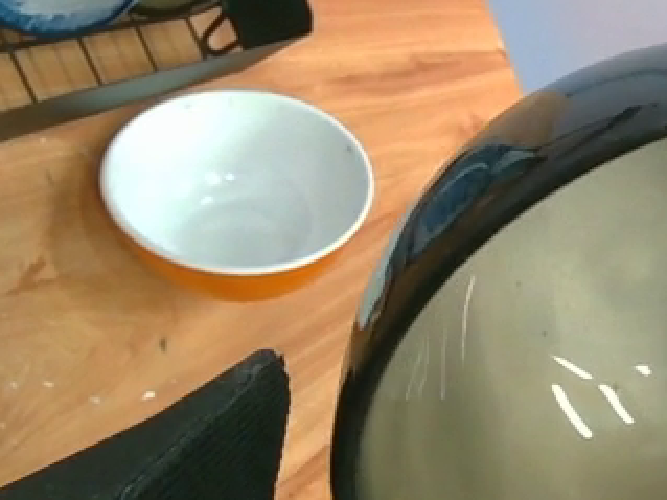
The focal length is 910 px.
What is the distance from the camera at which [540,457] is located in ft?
0.490

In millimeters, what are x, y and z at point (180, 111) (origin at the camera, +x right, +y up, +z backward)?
(-69, 65, -441)

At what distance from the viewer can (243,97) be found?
0.448m

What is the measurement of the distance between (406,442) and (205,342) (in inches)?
12.70

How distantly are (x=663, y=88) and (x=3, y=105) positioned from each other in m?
0.347

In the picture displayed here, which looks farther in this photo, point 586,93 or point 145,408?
point 145,408

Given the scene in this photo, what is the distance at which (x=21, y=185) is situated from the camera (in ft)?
1.319

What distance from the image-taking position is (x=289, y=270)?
38.6cm

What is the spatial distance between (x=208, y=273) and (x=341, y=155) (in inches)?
3.72

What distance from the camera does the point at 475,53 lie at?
74.4 cm

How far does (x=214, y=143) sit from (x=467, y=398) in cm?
32.8

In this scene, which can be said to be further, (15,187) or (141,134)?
(141,134)

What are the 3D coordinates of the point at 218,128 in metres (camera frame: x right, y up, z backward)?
(-0.053, 0.058, -0.449)

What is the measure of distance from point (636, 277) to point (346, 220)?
0.274m

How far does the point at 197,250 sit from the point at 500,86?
403mm

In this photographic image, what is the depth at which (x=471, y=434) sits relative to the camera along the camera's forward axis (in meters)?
0.142

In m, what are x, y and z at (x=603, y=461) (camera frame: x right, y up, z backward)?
(0.047, -0.037, -0.153)

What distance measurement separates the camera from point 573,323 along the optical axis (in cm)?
14.3

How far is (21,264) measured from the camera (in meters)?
0.392

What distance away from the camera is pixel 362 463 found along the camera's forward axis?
129 millimetres

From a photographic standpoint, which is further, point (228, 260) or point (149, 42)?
point (149, 42)

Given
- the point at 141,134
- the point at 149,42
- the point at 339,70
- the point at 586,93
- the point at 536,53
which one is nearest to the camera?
the point at 586,93

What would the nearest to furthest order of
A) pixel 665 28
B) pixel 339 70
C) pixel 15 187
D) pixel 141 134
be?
1. pixel 15 187
2. pixel 141 134
3. pixel 339 70
4. pixel 665 28
